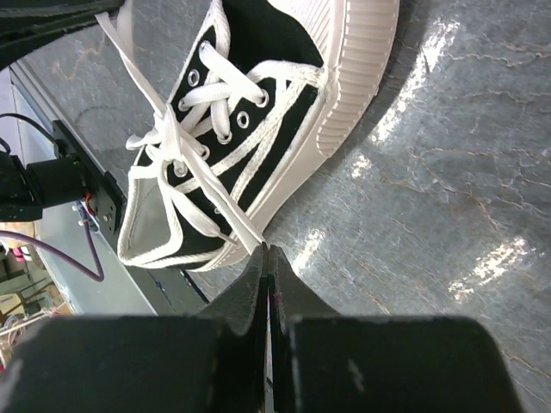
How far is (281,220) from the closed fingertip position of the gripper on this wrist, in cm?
9.8

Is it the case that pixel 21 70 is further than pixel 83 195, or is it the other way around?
pixel 21 70

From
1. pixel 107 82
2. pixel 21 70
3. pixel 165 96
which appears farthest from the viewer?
pixel 21 70

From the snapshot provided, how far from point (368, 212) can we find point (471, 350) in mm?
167

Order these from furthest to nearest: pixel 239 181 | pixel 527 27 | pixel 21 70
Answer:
1. pixel 21 70
2. pixel 239 181
3. pixel 527 27

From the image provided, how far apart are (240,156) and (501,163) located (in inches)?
4.70

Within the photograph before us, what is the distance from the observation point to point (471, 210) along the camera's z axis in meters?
0.158

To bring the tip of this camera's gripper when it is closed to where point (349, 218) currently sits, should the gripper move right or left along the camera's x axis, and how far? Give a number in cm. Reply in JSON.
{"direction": "right", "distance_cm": 4.8}

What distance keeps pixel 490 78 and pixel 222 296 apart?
0.138 m

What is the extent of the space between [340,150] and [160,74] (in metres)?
0.190

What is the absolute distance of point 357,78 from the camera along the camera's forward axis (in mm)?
148

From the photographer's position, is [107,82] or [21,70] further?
[21,70]

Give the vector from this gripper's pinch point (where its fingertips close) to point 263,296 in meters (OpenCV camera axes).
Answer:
(-0.001, 0.004, -0.057)

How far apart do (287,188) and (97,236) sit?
448 millimetres

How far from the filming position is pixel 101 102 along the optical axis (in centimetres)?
39.2

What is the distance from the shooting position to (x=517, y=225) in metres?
0.147

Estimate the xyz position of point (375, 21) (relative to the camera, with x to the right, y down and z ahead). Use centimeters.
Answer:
(4.2, -7.6, 13.7)

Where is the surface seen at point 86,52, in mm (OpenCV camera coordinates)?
(-214, -178, 382)

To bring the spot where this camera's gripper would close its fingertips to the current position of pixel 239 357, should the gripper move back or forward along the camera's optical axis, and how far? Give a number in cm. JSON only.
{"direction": "back", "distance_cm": 10.3}

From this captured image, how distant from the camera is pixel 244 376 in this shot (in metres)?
0.054

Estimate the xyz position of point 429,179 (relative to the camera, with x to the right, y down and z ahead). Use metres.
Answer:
(0.077, -0.014, 0.167)

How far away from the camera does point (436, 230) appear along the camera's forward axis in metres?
0.171

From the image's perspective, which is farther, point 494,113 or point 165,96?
point 165,96

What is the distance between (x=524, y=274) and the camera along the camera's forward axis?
0.150 m

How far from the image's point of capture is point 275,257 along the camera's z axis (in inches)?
4.99

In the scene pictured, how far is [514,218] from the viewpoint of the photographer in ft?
0.481

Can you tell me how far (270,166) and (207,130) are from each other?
39mm
